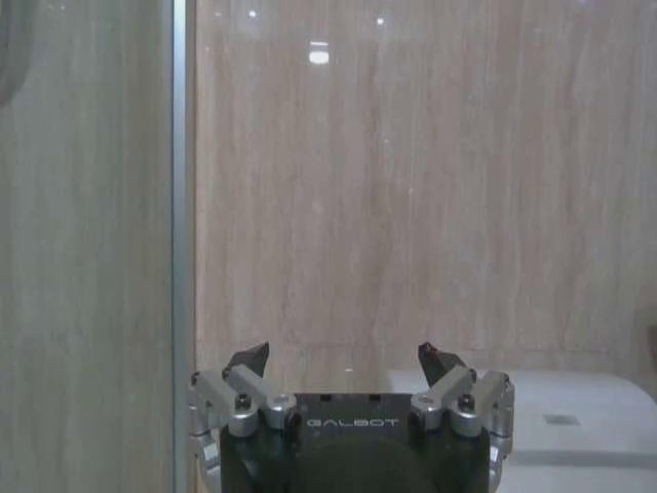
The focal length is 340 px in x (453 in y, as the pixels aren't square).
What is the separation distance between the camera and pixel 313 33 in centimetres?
64.2

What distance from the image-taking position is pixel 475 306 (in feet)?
2.050

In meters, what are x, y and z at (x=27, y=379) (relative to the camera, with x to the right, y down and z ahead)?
(-0.542, 0.170, 0.599)

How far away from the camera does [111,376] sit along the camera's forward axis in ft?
1.933

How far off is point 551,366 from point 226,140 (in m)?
0.688

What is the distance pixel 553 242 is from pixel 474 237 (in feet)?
0.488

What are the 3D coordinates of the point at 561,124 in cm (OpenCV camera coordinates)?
(44.4, -18.5, 63.1)

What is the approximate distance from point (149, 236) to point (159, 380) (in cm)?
18.8

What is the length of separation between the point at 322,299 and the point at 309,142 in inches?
8.91

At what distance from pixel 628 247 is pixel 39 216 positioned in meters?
1.088

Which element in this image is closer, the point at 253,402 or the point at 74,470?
the point at 253,402

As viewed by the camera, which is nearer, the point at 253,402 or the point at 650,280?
the point at 253,402

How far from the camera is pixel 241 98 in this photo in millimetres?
633

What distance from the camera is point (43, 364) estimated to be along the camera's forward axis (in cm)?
60.6

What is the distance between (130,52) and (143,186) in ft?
0.623

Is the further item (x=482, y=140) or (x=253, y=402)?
(x=482, y=140)

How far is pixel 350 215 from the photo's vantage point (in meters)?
0.638

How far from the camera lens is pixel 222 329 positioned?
2.032 feet

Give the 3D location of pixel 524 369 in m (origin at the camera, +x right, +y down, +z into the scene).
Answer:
(0.365, 0.163, 0.619)

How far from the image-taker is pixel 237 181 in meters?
0.629

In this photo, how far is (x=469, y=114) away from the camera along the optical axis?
641 millimetres
